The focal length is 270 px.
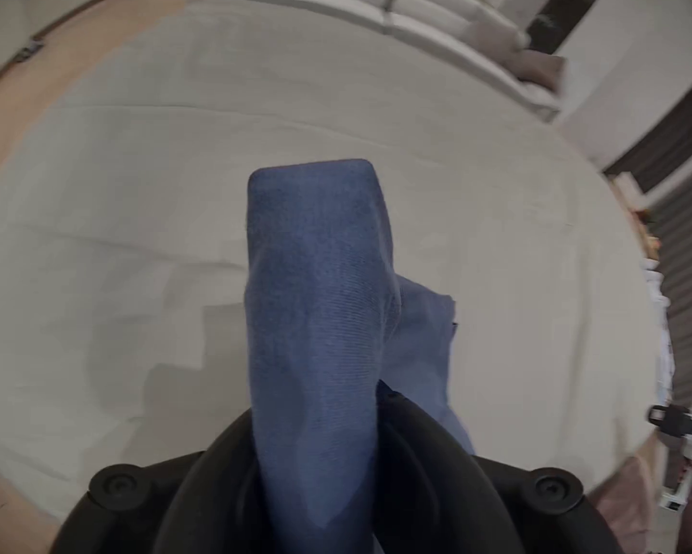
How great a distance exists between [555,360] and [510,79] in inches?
82.57

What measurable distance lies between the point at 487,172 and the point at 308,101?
0.31 metres

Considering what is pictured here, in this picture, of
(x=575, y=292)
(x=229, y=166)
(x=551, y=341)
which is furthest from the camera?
(x=575, y=292)

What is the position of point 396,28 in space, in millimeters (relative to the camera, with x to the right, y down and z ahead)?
(313, -1470, 1153)

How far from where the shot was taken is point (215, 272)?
20.7cm

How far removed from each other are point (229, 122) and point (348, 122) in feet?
0.52

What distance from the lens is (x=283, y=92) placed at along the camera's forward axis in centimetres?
32.3

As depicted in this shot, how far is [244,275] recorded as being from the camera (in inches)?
8.45

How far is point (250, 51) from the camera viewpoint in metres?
0.35

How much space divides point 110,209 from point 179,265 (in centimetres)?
10.2

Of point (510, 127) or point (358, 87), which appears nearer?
point (358, 87)

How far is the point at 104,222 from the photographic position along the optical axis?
0.606ft

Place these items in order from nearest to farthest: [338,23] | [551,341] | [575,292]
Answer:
[551,341], [575,292], [338,23]

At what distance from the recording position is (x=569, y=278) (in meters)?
0.38

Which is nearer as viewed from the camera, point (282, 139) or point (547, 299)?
point (282, 139)

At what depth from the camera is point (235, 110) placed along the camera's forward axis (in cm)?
28.2

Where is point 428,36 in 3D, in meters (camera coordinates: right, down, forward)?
(0.515, -1.455, 1.181)

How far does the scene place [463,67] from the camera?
1285mm

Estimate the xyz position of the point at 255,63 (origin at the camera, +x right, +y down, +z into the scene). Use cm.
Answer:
(-14.6, -34.6, 33.8)

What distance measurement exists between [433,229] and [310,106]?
0.769ft

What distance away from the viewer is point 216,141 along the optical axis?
25.6 cm

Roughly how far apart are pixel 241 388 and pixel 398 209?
0.774 ft

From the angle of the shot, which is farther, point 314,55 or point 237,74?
point 314,55
